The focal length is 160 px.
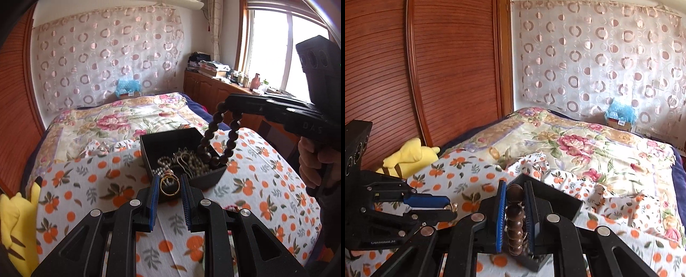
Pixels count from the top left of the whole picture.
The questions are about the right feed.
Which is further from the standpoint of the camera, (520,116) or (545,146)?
(520,116)

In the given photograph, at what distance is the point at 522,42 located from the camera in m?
1.97

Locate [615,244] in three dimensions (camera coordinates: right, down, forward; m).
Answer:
(0.046, 0.047, 0.052)

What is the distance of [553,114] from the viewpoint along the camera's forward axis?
1.42 meters

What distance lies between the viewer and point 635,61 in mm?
1293

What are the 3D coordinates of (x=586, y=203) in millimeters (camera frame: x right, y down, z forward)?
(295, 267, 595)

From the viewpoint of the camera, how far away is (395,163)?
557 millimetres

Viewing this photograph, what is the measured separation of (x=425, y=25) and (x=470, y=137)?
762 mm

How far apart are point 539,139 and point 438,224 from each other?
0.92 m

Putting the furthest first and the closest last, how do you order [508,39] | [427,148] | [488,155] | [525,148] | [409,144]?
[508,39]
[525,148]
[488,155]
[427,148]
[409,144]

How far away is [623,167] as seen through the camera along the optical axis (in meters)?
0.79

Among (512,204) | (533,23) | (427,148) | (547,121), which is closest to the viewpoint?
(512,204)

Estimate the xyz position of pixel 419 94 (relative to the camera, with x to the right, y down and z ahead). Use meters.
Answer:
(-0.530, -0.249, 0.777)

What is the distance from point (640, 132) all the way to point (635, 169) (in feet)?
3.60

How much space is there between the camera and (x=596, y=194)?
621 millimetres

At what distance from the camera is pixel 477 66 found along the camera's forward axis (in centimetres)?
108.1

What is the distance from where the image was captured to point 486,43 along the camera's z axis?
1.07 meters

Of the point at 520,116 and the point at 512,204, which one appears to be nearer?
the point at 512,204

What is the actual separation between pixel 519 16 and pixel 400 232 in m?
2.44

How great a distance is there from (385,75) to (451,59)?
42.2cm

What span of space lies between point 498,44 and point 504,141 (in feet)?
2.60

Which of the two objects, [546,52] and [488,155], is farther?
[546,52]

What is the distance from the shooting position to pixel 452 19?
2.540 ft
